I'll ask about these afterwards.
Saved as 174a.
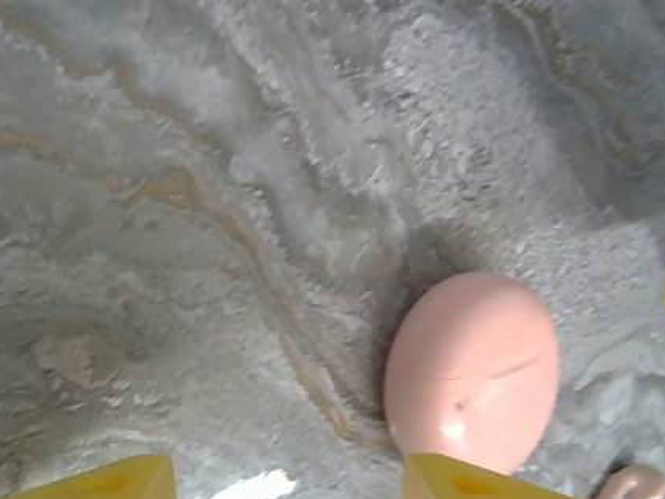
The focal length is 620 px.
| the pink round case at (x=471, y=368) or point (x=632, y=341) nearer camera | The pink round case at (x=471, y=368). |
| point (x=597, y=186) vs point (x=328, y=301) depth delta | 6.6cm. |
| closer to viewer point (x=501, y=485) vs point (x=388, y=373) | Point (x=501, y=485). |
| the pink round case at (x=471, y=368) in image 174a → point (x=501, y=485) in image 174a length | 5.2cm. |
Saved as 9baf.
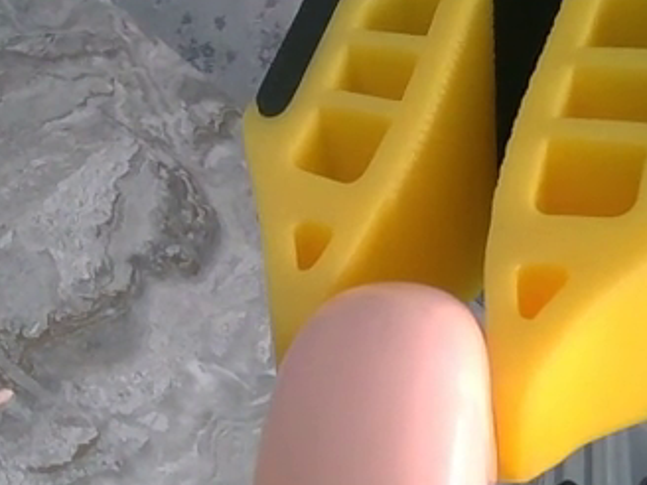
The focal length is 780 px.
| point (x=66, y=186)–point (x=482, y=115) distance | 39.2cm. |
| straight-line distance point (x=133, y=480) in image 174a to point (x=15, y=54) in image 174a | 6.4cm. |
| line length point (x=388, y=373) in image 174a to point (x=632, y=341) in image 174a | 12.4cm. |
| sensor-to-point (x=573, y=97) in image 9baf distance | 9.0cm. |
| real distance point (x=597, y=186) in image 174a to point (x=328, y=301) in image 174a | 11.0cm. |
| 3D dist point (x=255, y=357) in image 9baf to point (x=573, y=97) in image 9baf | 39.2cm. |
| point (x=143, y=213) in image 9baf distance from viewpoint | 49.2cm. |
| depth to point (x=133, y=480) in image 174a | 7.8cm. |
